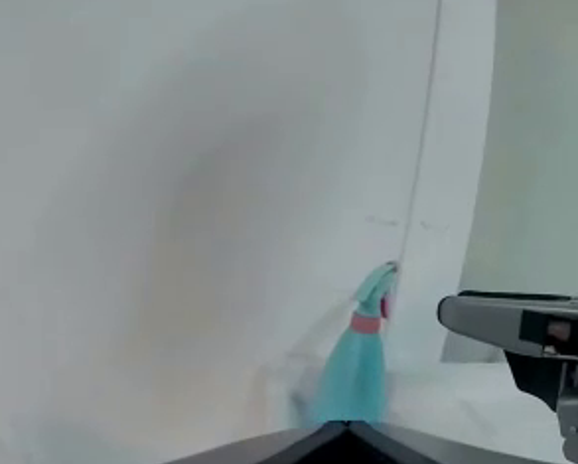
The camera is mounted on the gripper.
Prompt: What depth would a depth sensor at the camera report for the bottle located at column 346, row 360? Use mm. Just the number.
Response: 279

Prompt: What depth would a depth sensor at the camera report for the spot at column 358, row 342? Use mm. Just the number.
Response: 279

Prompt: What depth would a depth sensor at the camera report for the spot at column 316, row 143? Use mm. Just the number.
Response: 370

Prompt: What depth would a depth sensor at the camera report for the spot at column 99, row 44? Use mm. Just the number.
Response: 371

